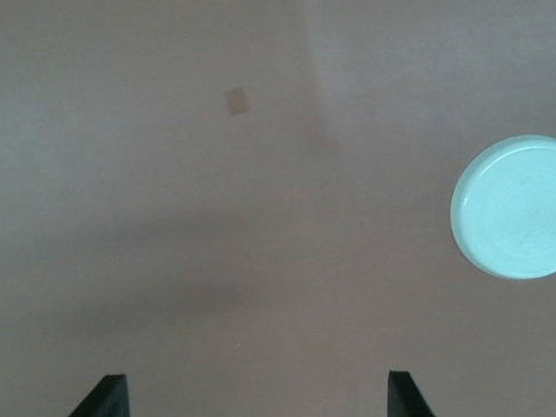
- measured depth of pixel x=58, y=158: 0.56 metres
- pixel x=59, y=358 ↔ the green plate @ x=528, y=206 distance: 0.65 metres
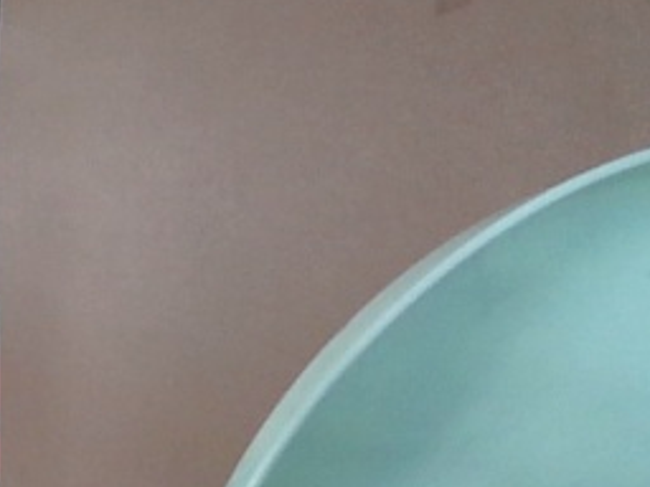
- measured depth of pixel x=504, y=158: 0.42 metres
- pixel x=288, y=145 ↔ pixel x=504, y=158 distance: 0.17 metres
